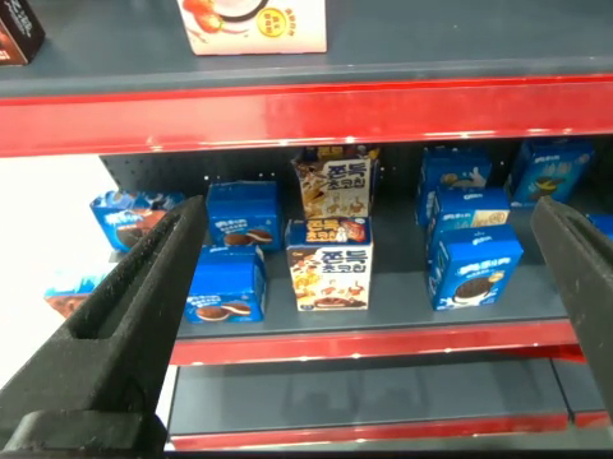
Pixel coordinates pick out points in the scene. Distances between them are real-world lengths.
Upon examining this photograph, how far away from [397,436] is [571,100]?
2.615 feet

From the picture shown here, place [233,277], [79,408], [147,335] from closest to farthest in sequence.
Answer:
[79,408]
[147,335]
[233,277]

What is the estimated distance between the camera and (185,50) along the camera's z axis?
0.999 feet

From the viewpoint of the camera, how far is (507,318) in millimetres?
572

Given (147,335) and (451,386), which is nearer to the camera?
(147,335)

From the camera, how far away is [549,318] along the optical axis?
56.8 cm

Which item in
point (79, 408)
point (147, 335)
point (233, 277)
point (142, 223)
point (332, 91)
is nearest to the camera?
point (79, 408)

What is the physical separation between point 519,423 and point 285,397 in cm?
50.1

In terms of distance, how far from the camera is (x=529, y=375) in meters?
0.880

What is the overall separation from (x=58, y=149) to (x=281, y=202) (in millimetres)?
432

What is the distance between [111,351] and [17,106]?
27.6cm

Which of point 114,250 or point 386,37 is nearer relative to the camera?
point 386,37

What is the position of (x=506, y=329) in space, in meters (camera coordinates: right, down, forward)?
(0.285, 0.143, 0.572)

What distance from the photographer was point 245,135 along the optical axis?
29.3 cm

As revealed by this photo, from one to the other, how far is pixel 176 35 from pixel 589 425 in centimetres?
106.2

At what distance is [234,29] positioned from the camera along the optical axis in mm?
284

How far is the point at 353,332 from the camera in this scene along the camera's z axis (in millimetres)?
579

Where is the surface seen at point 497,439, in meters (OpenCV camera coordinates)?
(0.420, 0.462, 0.878)

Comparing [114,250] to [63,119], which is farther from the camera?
[114,250]

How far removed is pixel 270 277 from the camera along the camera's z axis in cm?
63.9

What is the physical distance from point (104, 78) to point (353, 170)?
1.209 feet

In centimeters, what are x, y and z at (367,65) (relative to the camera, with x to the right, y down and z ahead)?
(4.1, -11.0, 27.8)

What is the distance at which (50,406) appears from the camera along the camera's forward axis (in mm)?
67
